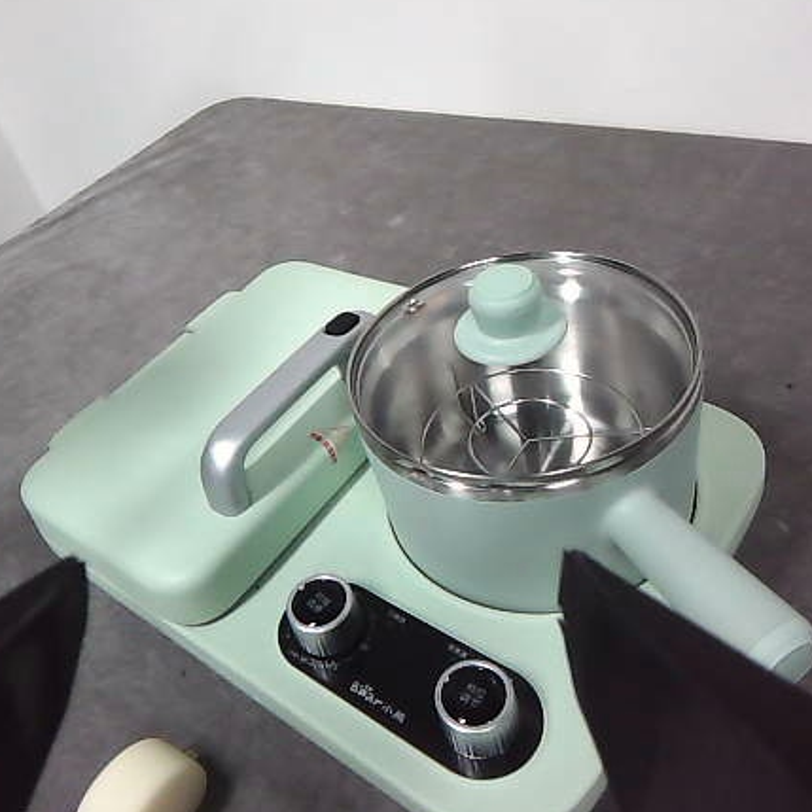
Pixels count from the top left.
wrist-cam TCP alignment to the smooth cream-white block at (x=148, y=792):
Left 79 millimeters / down 243 millimeters
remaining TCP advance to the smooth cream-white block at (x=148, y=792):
190 millimeters
